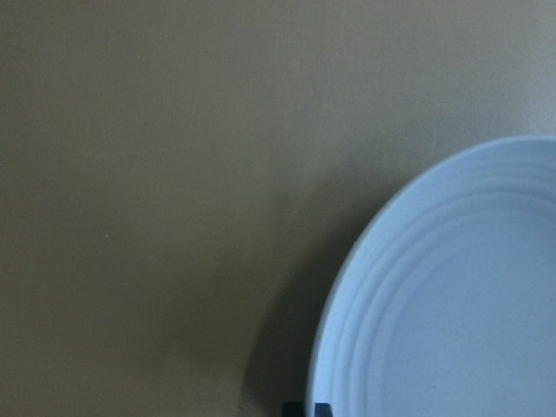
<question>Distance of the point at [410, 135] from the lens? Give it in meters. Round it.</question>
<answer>0.19m.</answer>
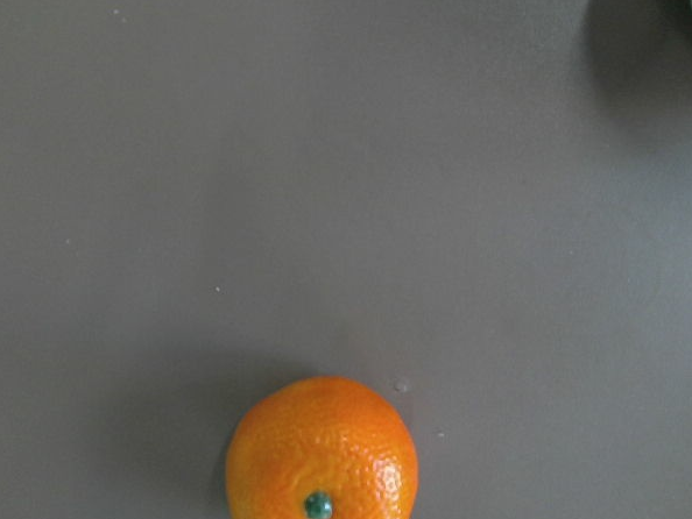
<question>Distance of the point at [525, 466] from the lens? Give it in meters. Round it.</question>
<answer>0.23m.</answer>
